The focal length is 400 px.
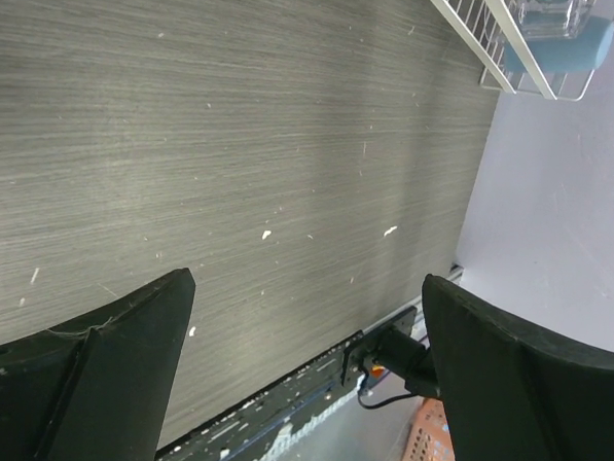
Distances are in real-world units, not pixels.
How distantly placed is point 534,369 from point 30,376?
8.7 centimetres

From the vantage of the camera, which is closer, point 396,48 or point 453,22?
point 453,22

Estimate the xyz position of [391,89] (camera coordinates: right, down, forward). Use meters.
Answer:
(0.093, -0.156, 0.443)

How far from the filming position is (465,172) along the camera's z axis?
68.6 centimetres

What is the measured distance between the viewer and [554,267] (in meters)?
0.738

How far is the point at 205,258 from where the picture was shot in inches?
12.96

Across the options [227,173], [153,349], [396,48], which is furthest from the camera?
[396,48]

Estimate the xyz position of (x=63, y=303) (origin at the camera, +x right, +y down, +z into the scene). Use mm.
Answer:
(-155, 46, 255)

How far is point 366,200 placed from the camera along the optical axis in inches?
18.91

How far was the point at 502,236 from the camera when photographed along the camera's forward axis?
79.2cm

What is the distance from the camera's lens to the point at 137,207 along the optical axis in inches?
10.67

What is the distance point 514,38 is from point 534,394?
1.329 feet

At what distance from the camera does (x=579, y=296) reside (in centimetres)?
72.0

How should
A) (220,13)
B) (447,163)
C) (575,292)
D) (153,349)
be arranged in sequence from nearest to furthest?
(153,349), (220,13), (447,163), (575,292)

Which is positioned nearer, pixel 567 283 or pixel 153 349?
pixel 153 349

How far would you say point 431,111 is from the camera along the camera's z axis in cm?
52.6

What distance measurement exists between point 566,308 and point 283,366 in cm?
58.0

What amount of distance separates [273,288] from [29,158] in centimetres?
24.2

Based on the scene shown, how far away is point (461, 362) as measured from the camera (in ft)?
0.359

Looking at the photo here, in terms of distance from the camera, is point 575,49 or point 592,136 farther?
point 592,136

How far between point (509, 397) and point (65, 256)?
0.827ft

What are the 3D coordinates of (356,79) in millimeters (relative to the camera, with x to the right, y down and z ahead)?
(48, -148, 394)

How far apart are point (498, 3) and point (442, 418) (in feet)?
2.888
